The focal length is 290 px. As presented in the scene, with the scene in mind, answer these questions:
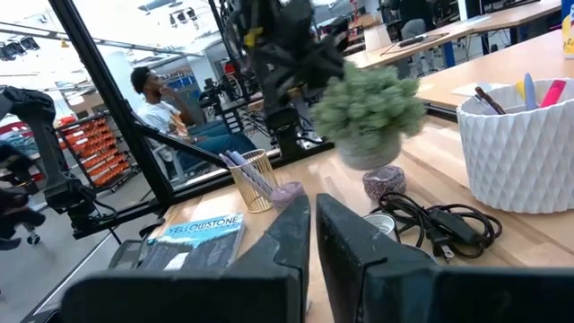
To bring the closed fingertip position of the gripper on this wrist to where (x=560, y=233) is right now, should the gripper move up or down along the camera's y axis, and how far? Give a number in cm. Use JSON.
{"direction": "down", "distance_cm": 5.1}

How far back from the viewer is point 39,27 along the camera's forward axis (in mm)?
3820

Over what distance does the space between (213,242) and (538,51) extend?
3.699 feet

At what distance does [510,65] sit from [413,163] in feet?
2.119

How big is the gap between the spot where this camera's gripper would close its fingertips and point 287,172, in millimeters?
566

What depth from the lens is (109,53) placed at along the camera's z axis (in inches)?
156.77

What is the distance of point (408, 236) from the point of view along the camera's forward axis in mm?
343

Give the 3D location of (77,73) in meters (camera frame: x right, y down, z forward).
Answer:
(-3.004, -1.220, 4.182)

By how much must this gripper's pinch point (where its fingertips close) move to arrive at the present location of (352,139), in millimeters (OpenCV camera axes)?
(68, -43, 262)

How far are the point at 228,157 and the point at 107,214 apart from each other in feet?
1.461

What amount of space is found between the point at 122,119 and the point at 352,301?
735 millimetres

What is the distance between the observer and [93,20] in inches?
150.89

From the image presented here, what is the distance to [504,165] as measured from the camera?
307 millimetres

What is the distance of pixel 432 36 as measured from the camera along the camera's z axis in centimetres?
185.9

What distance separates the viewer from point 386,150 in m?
0.374

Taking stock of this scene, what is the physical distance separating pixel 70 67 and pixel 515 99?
5.187 meters

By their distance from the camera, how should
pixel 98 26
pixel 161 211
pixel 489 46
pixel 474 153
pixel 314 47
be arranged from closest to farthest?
pixel 474 153, pixel 314 47, pixel 161 211, pixel 489 46, pixel 98 26

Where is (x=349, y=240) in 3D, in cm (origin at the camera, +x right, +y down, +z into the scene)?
(1.5, 2.0, 7.2)

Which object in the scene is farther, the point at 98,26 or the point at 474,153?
the point at 98,26

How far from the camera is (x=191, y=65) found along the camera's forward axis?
4325 millimetres

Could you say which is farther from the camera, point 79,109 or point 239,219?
point 79,109

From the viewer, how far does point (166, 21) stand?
4149mm

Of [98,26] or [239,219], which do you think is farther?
[98,26]

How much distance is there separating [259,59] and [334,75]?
0.342 feet

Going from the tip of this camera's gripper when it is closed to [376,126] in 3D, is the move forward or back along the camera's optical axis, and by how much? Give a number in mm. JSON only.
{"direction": "forward", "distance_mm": 238}

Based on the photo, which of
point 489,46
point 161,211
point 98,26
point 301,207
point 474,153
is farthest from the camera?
point 98,26

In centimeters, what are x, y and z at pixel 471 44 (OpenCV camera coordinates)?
(189.2, -119.0, 305.8)
